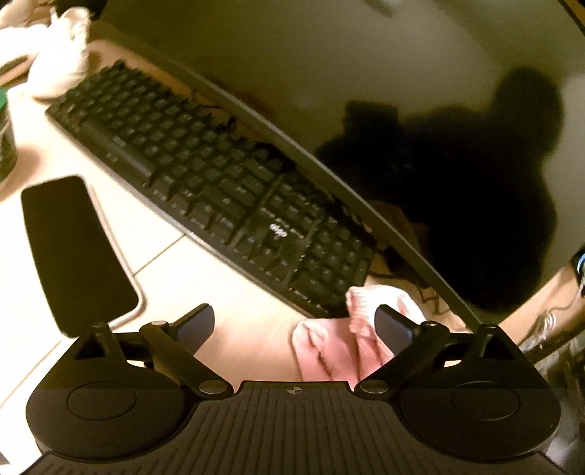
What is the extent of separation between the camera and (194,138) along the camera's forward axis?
0.846 ft

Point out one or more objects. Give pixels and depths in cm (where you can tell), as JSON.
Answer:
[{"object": "black keyboard", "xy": [219, 197], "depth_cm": 25.2}, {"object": "flat black slab", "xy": [73, 252], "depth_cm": 15.2}, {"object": "large dark monitor", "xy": [366, 91]}, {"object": "pink ribbed garment", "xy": [325, 347]}]

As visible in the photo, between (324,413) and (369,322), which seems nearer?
(324,413)

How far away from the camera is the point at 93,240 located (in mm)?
169

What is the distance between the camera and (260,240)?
0.835ft

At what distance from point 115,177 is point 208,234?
11.3 cm

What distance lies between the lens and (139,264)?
196 millimetres

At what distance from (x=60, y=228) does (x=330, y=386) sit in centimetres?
21.4

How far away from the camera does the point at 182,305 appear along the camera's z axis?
20.1cm

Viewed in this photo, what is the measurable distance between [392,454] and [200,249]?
0.771 ft

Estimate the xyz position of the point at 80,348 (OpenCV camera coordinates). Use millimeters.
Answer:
(-69, 33, 64)

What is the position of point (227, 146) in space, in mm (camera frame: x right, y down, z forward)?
(-72, -110, 276)

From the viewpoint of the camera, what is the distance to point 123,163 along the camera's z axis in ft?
0.71

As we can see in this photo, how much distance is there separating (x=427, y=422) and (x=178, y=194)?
0.25 metres

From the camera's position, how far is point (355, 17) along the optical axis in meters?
0.16

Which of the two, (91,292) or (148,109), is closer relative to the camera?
(91,292)

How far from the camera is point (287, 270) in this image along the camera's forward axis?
0.25 metres

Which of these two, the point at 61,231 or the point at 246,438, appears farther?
the point at 61,231
